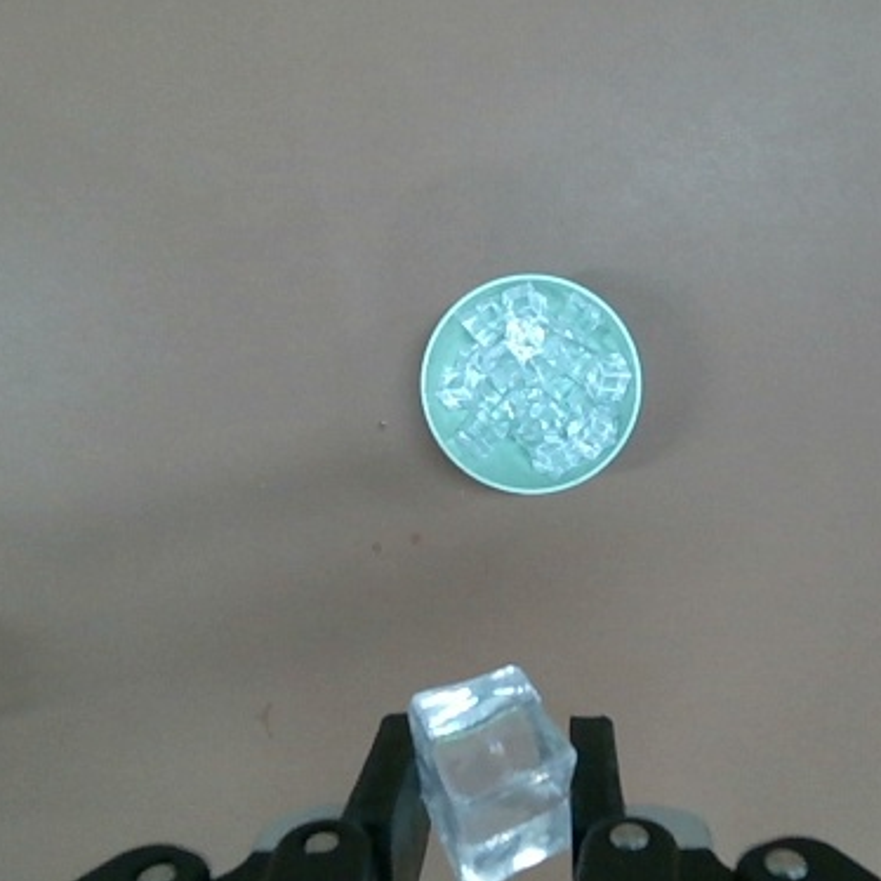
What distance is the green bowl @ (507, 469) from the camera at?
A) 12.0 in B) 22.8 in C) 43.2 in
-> B
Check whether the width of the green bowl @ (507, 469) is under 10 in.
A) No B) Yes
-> B
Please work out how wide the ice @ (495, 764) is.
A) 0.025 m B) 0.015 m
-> A
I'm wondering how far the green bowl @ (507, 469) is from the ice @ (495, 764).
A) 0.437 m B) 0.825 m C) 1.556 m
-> A
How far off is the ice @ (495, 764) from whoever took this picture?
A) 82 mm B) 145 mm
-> B
